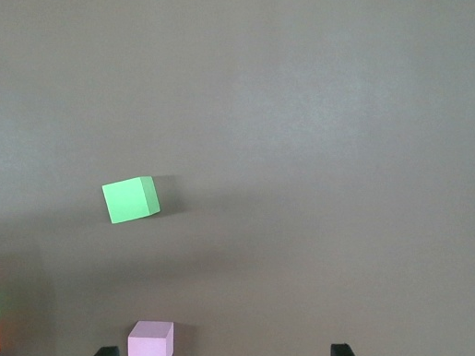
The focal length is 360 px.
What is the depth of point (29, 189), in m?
0.59
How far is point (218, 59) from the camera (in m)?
0.55
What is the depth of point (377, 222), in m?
0.59
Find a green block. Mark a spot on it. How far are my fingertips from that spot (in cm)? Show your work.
Where the fingertips would meet: at (226, 350), depth ≈ 16.4 cm
Green block: at (132, 199), depth ≈ 52.6 cm
Forward = object depth - fingertip depth = 52.6 - 16.4 = 36.2 cm
Right of the fingertips ≈ -16.3 cm
Down from the fingertips ≈ -9.0 cm
Distance = √(forward² + right² + down²) = √(36.2² + (-16.3)² + (-9.0)²) = 40.7 cm
